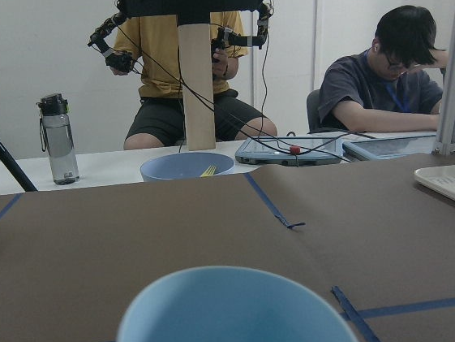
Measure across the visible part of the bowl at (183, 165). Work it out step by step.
Physical size ≈ 19.6 cm
Opposite edges: (140, 169), (234, 160)
Apparent size = √((234 - 140)² + (169 - 160)²) = 94 px
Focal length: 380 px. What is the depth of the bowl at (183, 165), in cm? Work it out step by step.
Depth = focal length × physical size / apparent size = 380 × 19.6 / 94 = 79.2 cm
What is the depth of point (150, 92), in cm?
162.3
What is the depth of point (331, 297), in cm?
34.3
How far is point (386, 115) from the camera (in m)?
1.316
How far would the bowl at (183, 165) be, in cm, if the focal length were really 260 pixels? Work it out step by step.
Depth = focal length × physical size / apparent size = 260 × 19.6 / 94 = 54.2 cm
